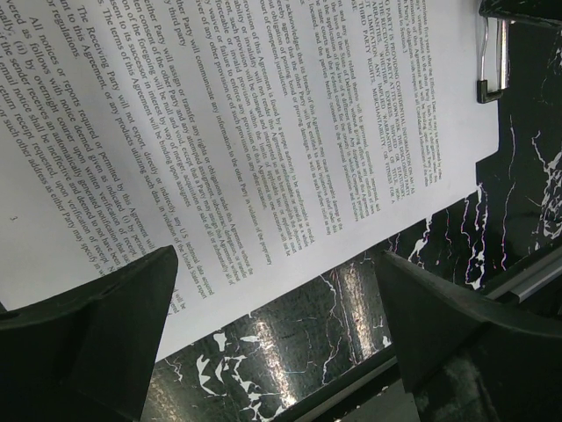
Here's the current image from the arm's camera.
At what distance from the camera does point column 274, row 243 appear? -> 8.1 inches
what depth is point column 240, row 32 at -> 6.4 inches
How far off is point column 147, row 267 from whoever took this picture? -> 4.5 inches
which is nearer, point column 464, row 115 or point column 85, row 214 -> Point column 85, row 214
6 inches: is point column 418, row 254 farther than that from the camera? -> Yes
